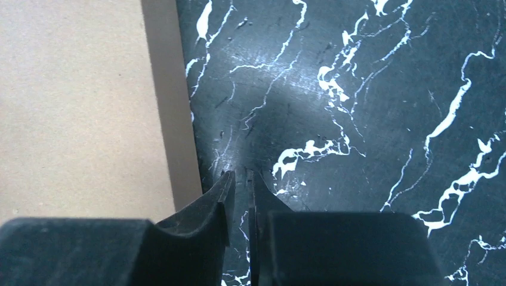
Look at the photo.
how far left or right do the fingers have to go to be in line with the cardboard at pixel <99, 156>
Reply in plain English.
Relative to the jaws, the side-to-side position of the cardboard at pixel <99, 156> is 83 millimeters to the left.
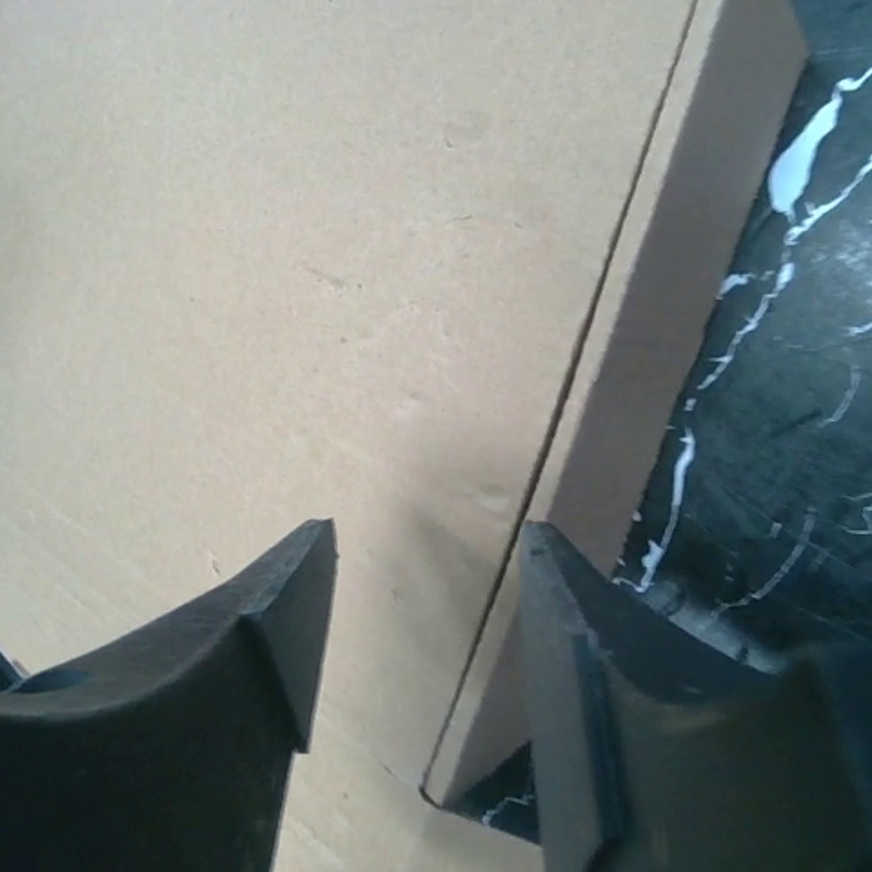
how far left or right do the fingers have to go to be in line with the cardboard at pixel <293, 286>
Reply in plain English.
Relative to the jaws, the side-to-side position of the cardboard at pixel <293, 286> is 31 millimeters to the left.
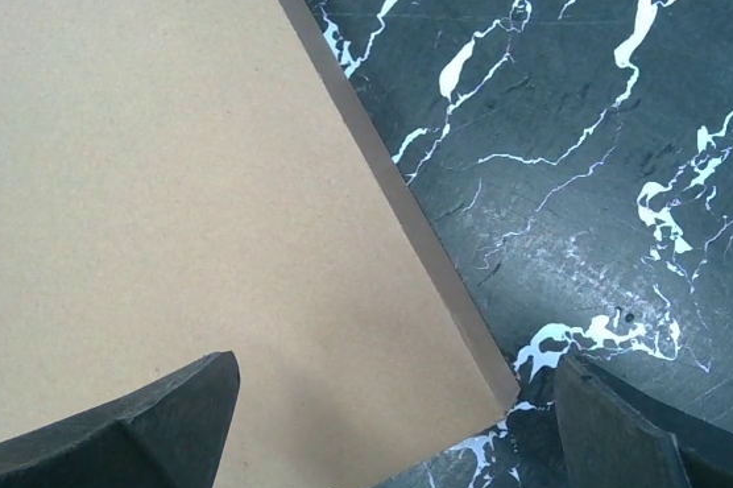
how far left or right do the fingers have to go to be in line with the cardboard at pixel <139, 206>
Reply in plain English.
Relative to the jaws, the side-to-side position of the cardboard at pixel <139, 206> is 94 millimeters to the left.
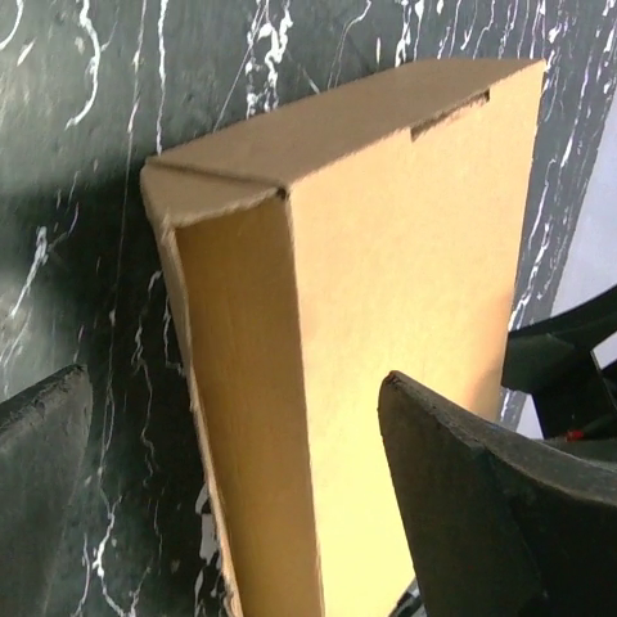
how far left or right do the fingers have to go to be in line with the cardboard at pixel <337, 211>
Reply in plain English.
Relative to the jaws, the side-to-side position of the cardboard at pixel <337, 211> is 29 millimeters to the right.
